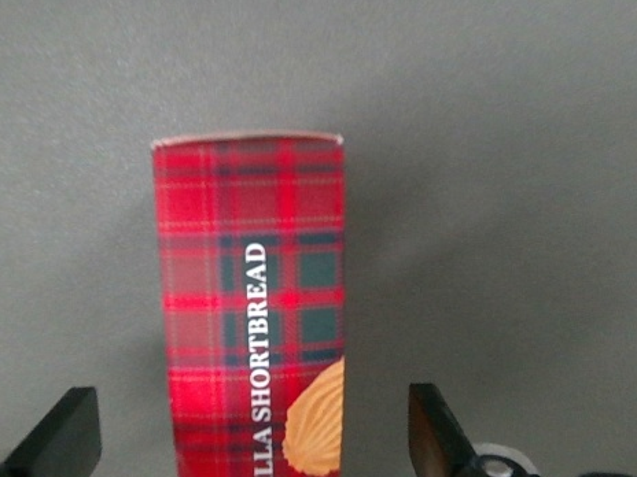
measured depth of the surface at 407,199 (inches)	8.6
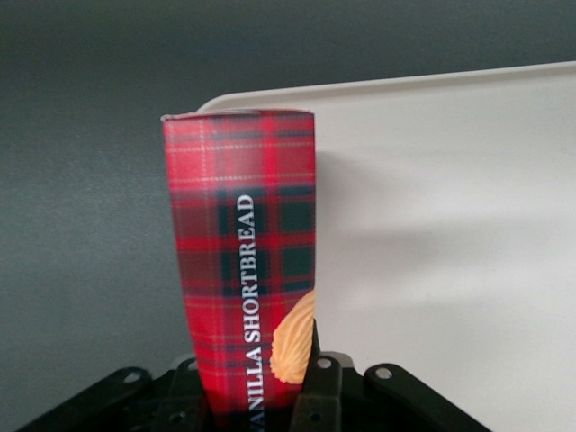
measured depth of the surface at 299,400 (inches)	3.6
